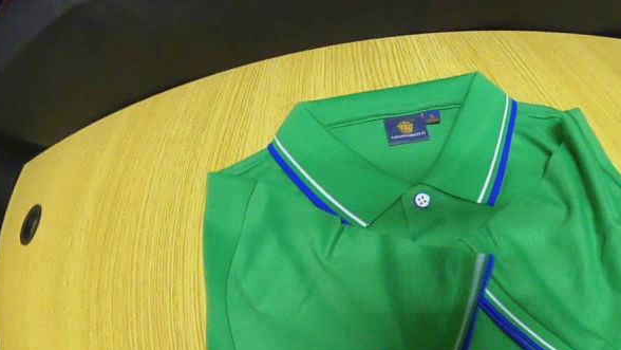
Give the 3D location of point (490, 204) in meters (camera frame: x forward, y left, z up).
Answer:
(0.168, -0.099, -0.017)

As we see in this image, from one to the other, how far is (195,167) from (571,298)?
0.907ft

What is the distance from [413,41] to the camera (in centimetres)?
31.4

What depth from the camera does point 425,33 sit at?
32.2cm

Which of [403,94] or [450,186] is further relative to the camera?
[403,94]

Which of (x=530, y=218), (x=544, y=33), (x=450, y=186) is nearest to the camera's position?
(x=530, y=218)

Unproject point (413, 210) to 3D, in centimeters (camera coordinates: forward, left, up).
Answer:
(18.0, -5.7, -2.2)

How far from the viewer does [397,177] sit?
20.0 centimetres

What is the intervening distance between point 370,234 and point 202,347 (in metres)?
0.127

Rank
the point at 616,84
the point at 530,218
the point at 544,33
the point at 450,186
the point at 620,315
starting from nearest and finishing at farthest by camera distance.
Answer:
the point at 620,315 → the point at 530,218 → the point at 450,186 → the point at 616,84 → the point at 544,33

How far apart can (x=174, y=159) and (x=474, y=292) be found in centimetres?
26.2

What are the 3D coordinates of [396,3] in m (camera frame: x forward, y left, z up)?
(0.289, -0.064, 0.193)

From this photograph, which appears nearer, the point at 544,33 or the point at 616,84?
the point at 616,84

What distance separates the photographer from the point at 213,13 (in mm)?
288

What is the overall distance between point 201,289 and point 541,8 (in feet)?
1.397

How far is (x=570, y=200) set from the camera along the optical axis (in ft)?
0.487

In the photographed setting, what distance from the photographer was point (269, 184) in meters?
0.226

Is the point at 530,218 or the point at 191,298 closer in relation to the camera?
the point at 530,218

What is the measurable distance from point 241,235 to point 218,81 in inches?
8.63

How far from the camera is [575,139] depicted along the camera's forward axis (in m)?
0.168

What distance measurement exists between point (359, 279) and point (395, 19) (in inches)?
11.22

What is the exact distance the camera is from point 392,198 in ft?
0.620

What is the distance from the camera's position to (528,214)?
15.4cm
